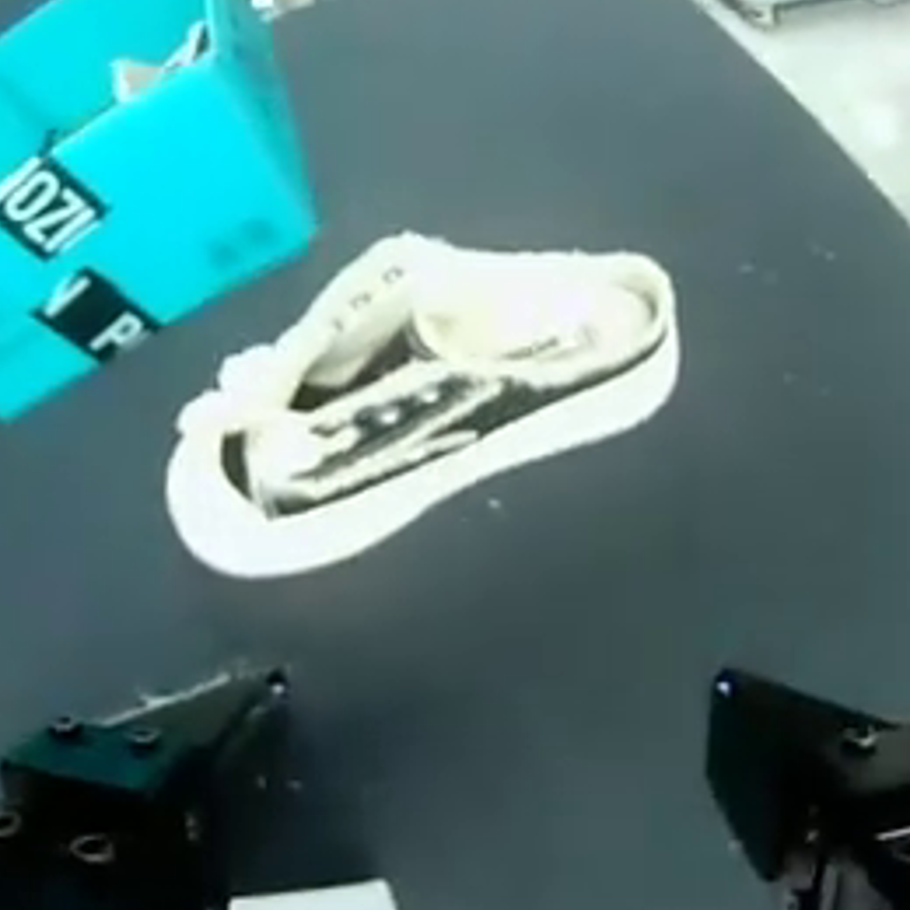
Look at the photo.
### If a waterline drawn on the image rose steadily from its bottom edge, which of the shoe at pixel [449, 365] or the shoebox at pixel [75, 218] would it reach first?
the shoe

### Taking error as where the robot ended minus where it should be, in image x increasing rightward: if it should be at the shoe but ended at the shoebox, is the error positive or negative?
negative

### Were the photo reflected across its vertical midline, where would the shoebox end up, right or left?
right

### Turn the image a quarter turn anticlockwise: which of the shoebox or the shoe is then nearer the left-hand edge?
the shoebox

